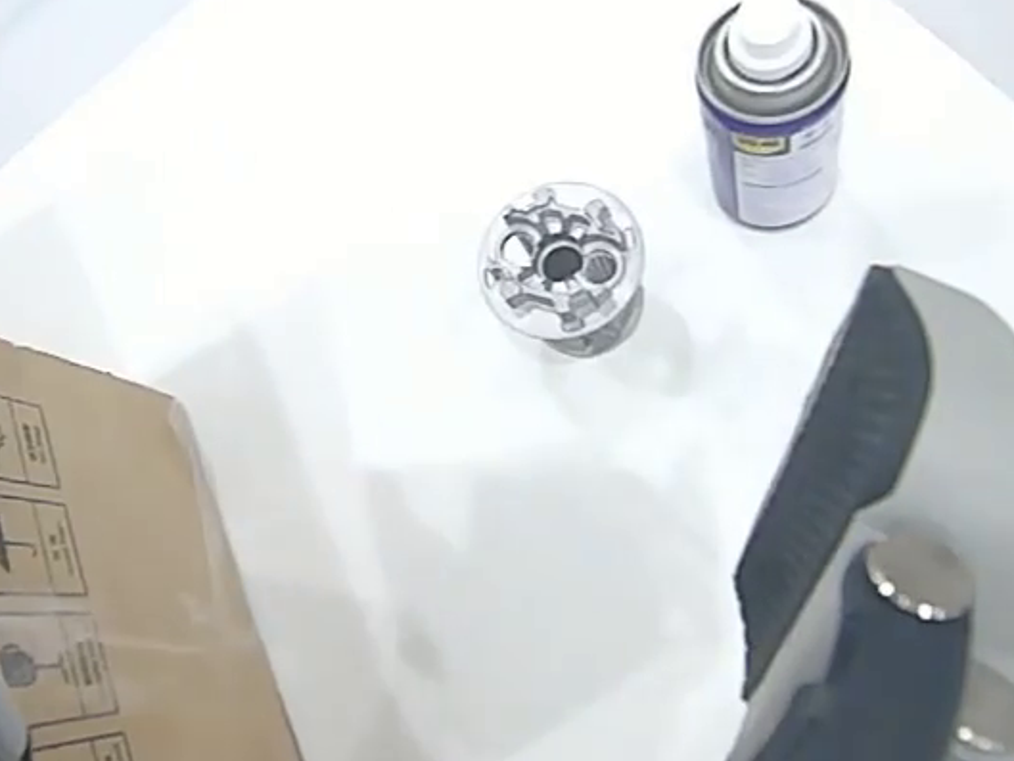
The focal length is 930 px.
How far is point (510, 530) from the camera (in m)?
0.361
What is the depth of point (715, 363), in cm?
35.0
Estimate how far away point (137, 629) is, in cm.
31.6
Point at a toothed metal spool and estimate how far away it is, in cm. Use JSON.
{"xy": [562, 253], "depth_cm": 32.8}
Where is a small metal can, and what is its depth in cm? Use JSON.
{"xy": [775, 56], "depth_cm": 27.0}
